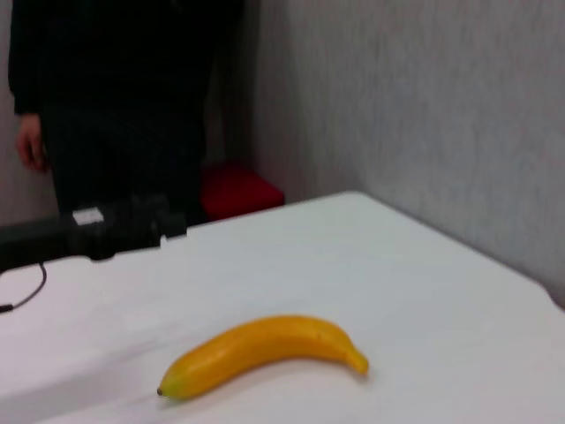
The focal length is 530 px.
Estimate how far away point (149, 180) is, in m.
1.235
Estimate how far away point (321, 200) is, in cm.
92.3
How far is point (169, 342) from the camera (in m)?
0.562
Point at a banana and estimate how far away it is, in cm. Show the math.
Pixel: (266, 340)
Edge pixels: (172, 365), (351, 341)
Size in pixels = √((351 - 172)² + (365 - 341)²) = 181 px
Physical size ≈ 16.5 cm
Distance from the camera = focal length · physical size / size in pixels = 530 · 16.5 / 181 = 48.3 cm
